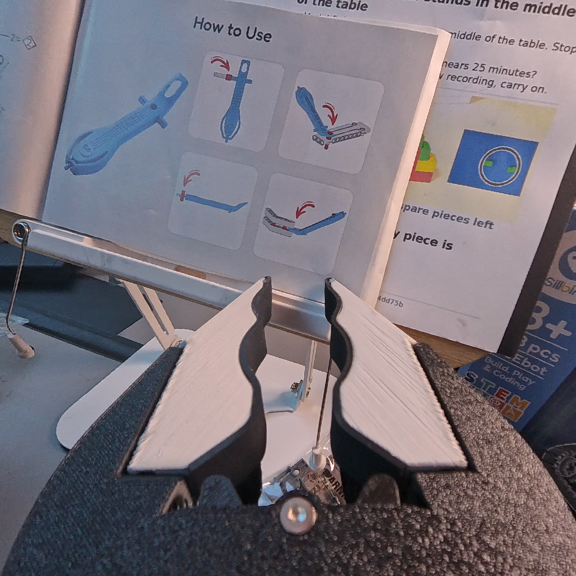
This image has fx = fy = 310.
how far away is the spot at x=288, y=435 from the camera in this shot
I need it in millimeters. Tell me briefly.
270 mm, roughly.
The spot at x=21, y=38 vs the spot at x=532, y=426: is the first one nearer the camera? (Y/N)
Y
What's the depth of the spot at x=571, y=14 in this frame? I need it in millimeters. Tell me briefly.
I'd say 133 mm.
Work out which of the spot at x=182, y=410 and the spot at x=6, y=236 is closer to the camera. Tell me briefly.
The spot at x=182, y=410 is closer to the camera.
